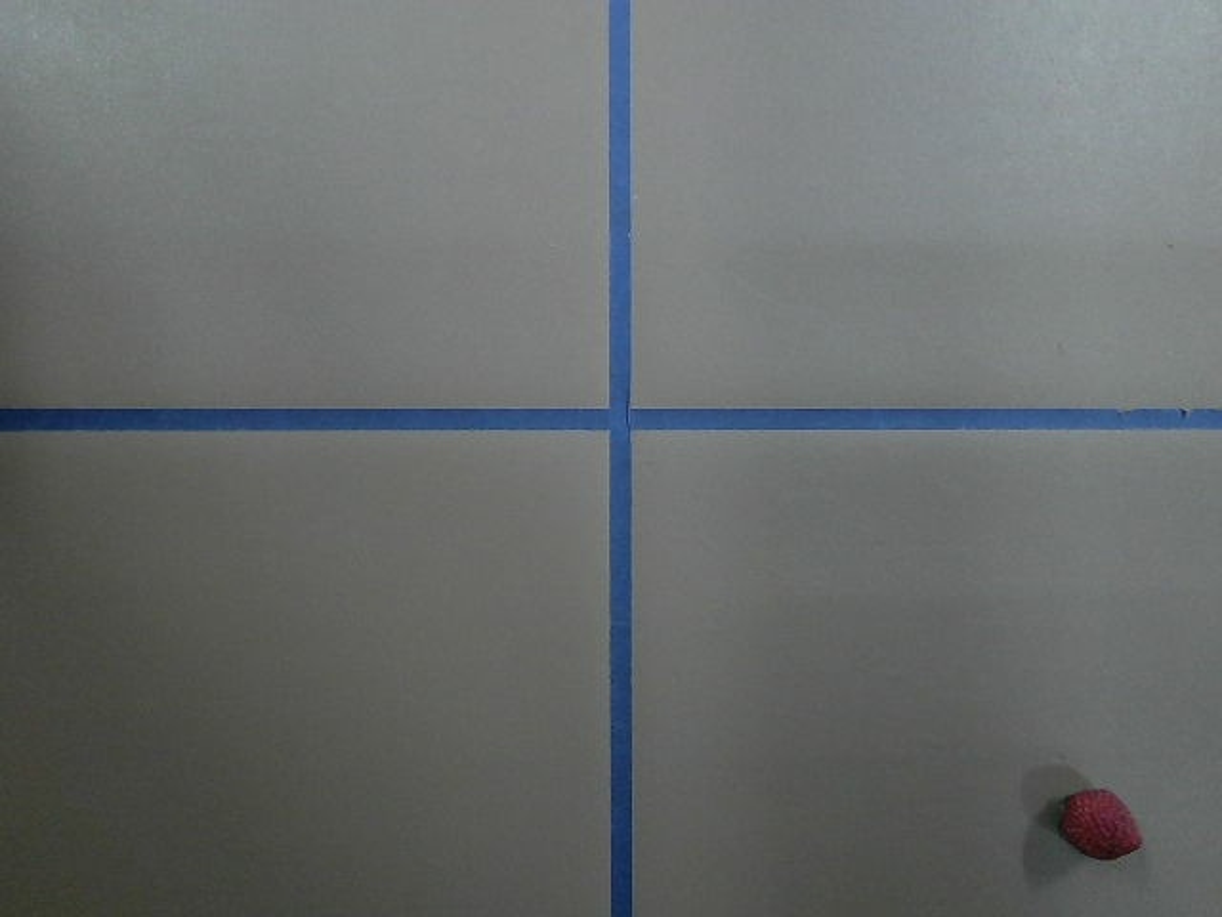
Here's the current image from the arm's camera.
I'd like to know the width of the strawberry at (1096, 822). 29 mm
